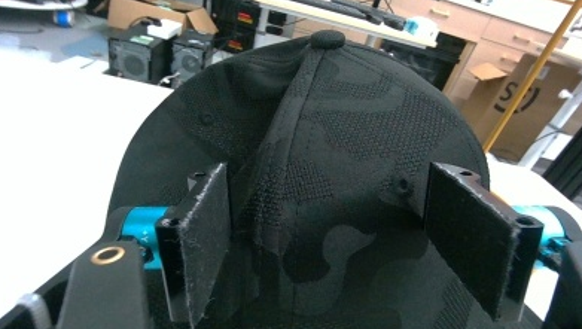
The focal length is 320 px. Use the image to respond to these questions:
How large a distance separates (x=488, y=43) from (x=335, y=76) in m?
2.715

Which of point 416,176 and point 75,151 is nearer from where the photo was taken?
point 416,176

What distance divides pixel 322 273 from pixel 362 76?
0.274ft

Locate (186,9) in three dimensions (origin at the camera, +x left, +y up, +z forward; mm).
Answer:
(751, 1117, 2343)

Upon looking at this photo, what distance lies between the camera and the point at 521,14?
2336mm

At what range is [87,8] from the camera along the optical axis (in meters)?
2.533

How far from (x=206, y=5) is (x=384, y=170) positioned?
273.6 centimetres

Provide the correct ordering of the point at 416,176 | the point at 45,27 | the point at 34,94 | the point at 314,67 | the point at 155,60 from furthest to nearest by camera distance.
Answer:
the point at 45,27
the point at 155,60
the point at 34,94
the point at 314,67
the point at 416,176

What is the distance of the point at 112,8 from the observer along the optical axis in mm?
2142

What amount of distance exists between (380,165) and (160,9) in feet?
7.791

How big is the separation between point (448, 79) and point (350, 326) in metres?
2.575

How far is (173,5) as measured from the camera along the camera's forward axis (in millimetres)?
2341

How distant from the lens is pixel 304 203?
0.119 metres

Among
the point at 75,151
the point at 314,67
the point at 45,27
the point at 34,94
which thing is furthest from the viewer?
the point at 45,27

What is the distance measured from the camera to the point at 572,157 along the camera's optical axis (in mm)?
956

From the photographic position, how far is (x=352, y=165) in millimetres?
124

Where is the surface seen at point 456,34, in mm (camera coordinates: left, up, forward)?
(-1176, 922, 2284)

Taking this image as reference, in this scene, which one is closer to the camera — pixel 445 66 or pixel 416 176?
pixel 416 176

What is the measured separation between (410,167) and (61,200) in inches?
7.43

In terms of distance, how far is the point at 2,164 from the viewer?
0.197m

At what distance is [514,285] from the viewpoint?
0.069 meters

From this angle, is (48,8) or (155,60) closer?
(155,60)

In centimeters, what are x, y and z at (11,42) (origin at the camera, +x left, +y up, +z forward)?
(154.8, 67.6, 180.5)
